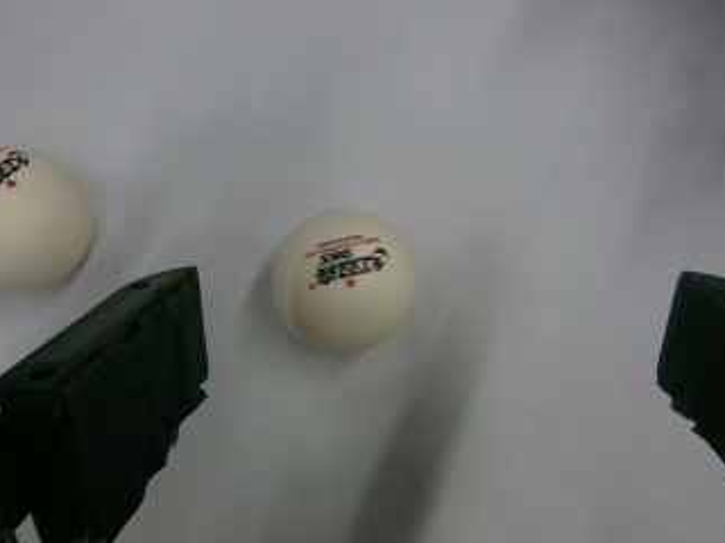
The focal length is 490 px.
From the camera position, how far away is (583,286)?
0.16 metres

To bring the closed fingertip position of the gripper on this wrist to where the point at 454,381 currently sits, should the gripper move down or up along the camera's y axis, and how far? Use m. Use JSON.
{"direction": "down", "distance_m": 0.027}

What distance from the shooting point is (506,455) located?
149mm

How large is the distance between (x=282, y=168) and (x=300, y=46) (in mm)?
50

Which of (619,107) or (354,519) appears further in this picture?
(619,107)

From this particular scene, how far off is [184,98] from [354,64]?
61 mm

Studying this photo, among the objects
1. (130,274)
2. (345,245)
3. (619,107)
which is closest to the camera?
(345,245)

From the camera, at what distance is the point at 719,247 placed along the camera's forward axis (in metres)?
0.17

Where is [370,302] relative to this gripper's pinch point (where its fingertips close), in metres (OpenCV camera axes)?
(-0.013, 0.000, 0.010)

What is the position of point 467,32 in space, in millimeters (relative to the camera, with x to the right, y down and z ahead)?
(41, -92, 187)

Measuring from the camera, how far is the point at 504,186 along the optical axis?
17.2cm

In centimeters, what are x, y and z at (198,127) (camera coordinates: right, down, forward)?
(-5.6, -4.9, 17.1)

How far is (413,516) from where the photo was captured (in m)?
0.14

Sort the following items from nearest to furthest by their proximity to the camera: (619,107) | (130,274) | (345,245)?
(345,245), (130,274), (619,107)

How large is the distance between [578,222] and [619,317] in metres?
0.04

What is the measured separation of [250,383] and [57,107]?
0.12m

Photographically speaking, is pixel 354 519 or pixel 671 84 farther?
pixel 671 84

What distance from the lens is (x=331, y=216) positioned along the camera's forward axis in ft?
0.43

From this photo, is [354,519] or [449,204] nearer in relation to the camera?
[354,519]

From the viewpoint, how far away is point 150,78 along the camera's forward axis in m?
0.17

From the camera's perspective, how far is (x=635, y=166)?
17.7cm

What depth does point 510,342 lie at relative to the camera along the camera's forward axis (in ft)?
0.52

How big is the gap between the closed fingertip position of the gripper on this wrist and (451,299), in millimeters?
50

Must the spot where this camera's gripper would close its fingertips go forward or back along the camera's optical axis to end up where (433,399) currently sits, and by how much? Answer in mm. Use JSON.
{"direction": "forward", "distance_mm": 40}

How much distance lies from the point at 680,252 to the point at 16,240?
20.4 cm

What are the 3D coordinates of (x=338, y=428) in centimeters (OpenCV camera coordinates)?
(-0.7, 4.8, 14.9)

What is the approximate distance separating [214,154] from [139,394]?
11.2cm
